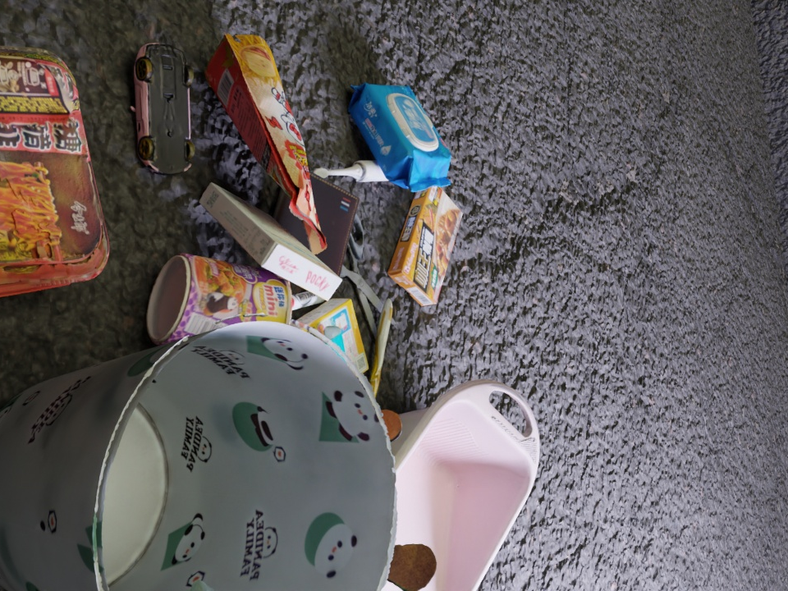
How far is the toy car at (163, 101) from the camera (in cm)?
71.2
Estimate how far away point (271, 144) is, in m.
0.699
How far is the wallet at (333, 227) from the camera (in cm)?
82.5
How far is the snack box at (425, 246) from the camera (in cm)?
97.8
